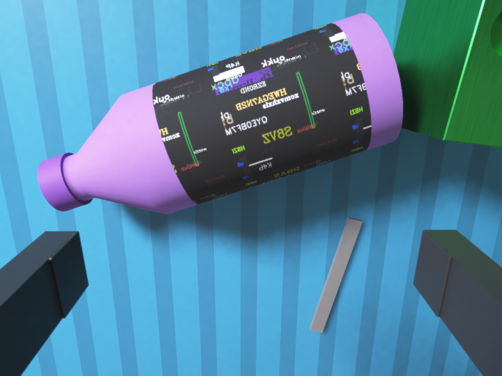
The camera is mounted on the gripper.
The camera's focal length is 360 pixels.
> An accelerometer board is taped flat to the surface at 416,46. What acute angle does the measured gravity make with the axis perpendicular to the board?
90°
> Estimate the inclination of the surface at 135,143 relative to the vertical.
72°
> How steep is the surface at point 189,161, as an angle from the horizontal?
9°
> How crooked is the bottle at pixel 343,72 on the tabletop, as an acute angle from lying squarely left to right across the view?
18°
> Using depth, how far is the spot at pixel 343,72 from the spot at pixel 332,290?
6.5 inches
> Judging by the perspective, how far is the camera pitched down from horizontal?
73°
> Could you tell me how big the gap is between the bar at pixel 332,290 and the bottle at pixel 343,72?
2.3 inches
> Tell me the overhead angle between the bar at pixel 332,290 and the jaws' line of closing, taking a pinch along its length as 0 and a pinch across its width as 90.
76°
